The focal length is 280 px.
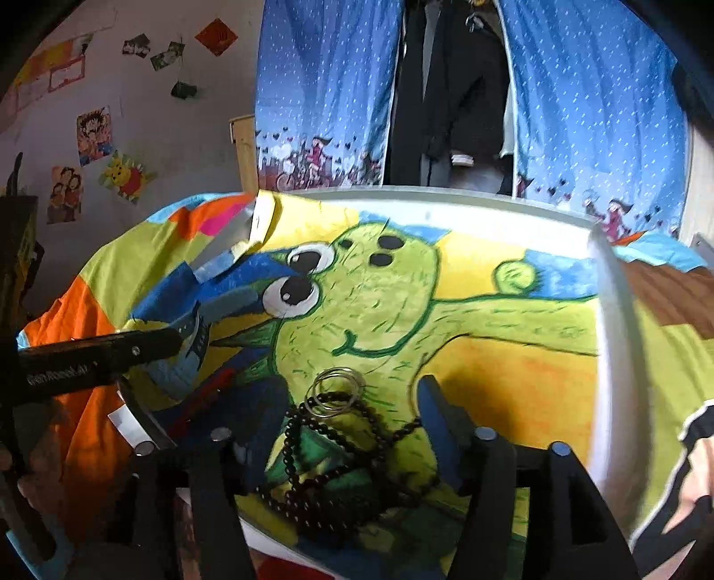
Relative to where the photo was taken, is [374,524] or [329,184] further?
[329,184]

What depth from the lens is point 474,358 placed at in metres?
0.147

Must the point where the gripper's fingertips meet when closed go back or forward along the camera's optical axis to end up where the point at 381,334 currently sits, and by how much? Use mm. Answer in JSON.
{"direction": "forward", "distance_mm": 43}

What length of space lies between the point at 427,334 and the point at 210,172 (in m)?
2.299

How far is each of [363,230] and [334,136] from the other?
813 millimetres

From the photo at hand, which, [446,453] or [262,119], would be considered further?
[262,119]

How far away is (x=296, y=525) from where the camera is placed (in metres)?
0.098

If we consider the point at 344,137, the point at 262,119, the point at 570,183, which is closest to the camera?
the point at 570,183

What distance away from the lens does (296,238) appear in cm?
26.2

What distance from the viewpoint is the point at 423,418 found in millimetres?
101

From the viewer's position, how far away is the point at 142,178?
1323 mm

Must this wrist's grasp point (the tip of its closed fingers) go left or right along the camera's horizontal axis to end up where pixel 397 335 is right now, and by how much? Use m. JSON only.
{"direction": "right", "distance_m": 0.027}

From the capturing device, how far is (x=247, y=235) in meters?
0.276

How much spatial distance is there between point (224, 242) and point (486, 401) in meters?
0.272

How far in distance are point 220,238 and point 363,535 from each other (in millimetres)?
281

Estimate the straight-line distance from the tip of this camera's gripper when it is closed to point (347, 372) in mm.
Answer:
32

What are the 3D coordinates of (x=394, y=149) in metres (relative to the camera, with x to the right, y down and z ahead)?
(0.141, -0.537, 0.795)

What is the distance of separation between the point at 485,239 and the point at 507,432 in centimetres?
15.2

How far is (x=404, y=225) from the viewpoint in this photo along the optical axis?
0.235m

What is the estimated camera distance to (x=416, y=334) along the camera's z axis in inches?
6.57

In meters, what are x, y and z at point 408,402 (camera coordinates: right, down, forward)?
(0.030, 0.049, 0.141)

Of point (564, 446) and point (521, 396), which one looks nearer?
point (564, 446)

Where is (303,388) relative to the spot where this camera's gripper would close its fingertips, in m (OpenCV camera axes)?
(-0.031, 0.011, 0.031)

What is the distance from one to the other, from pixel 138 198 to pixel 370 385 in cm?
210.3

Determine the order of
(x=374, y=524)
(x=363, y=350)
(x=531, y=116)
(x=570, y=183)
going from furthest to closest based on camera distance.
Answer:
(x=570, y=183) → (x=531, y=116) → (x=363, y=350) → (x=374, y=524)

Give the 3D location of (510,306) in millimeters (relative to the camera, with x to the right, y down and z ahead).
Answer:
(105, -3, 161)

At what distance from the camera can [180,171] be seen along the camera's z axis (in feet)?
5.109
